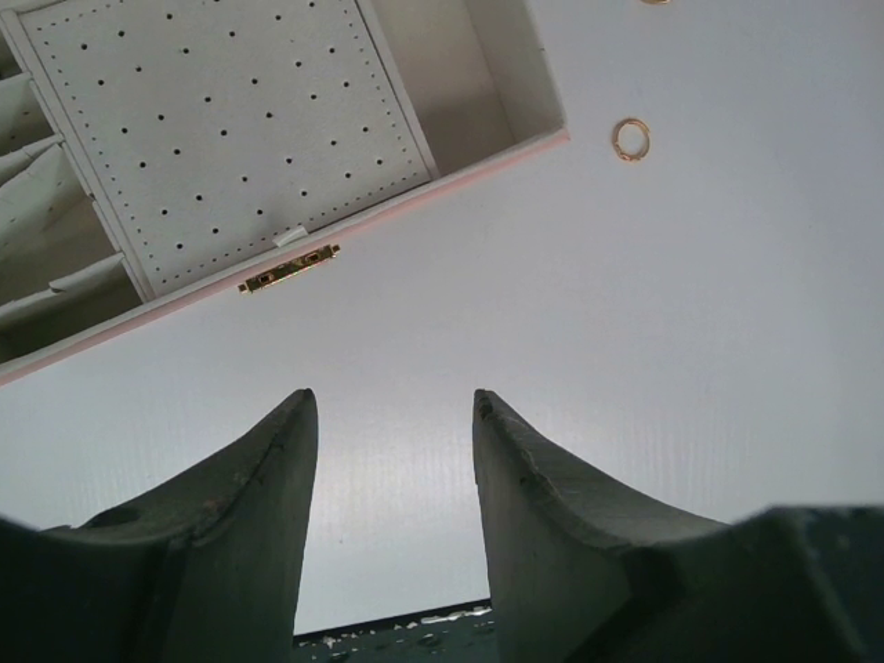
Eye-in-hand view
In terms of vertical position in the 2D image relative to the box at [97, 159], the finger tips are further down.
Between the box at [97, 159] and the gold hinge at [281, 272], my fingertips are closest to the gold hinge.
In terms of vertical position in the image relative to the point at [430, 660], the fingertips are further up.
